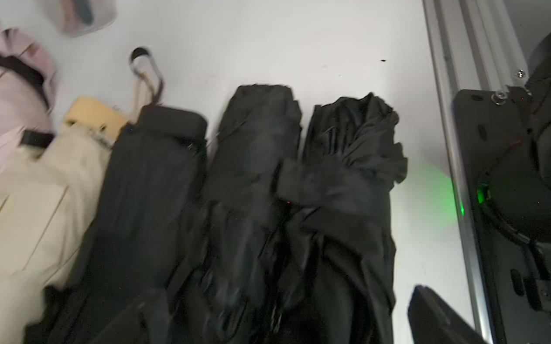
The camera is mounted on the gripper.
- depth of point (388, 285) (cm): 14.5
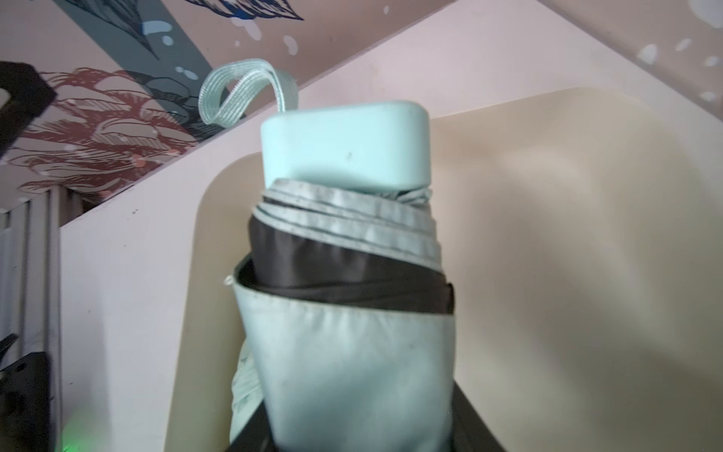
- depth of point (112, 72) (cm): 30.3
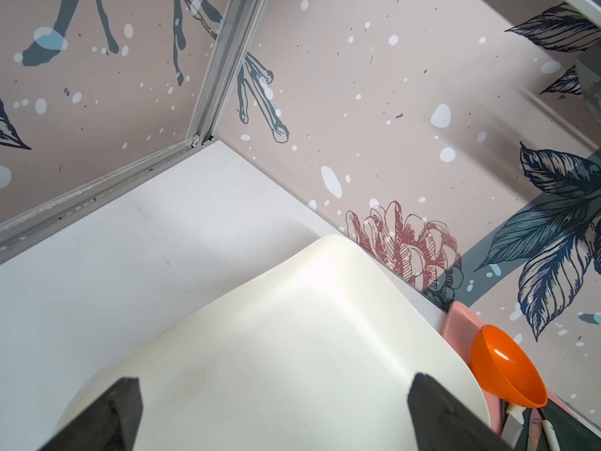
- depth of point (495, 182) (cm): 51.1
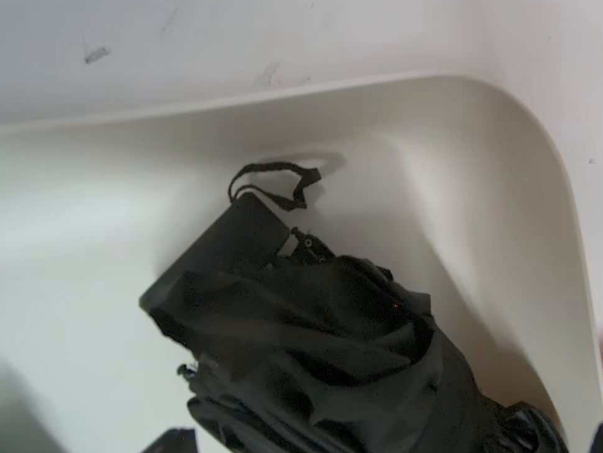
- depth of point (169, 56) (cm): 18.8
